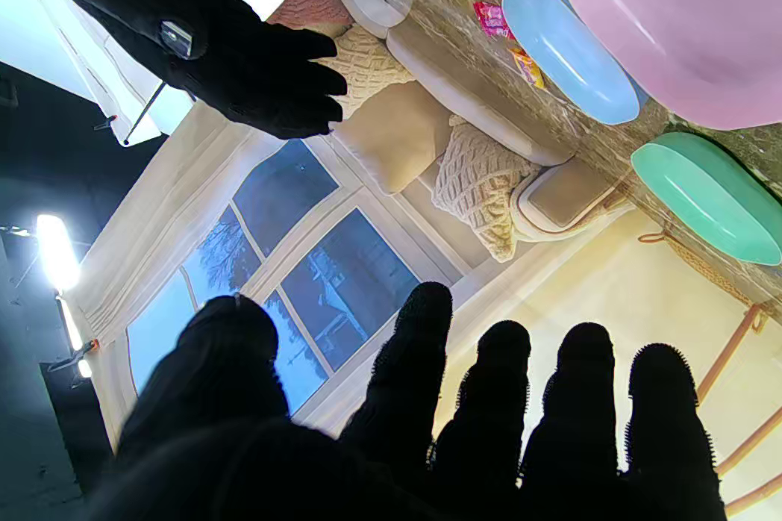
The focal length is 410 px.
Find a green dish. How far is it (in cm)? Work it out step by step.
Position in the image: (687, 171)
Edges: (654, 140), (781, 259)
Size in pixels = sqrt((781 - 654)^2 + (259 - 140)^2) = 174 px
True size: about 12.2 cm
Distance from the camera = focal length * true size / size in pixels = 410 * 12.2 / 174 = 28.7 cm
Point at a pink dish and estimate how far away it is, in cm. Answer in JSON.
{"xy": [733, 49], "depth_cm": 18.5}
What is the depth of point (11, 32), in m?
2.42
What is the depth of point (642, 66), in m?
0.23
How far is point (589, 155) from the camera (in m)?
0.56
